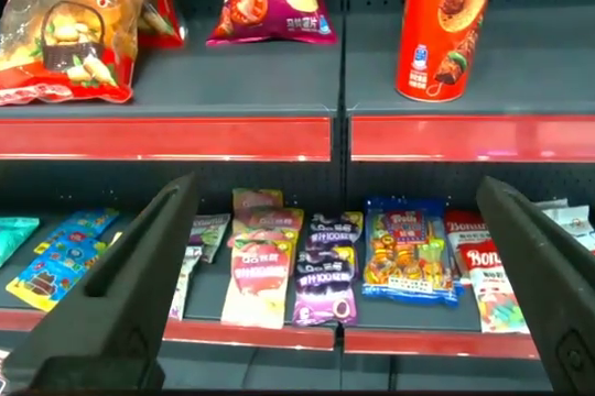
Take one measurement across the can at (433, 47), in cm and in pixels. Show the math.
Actual size ≈ 6.3 cm
Edges: (401, 43), (474, 53)
Size in the image = √((474 - 401)² + (53 - 43)²) = 74 px
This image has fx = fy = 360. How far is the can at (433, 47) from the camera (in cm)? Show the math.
Depth = focal length · actual size / size in the image = 360 · 6.3 / 74 = 30.6 cm
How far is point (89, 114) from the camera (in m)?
0.346
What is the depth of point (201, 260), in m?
0.714
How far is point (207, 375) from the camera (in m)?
0.950
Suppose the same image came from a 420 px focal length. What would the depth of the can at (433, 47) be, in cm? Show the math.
Depth = focal length · actual size / size in the image = 420 · 6.3 / 74 = 35.8 cm
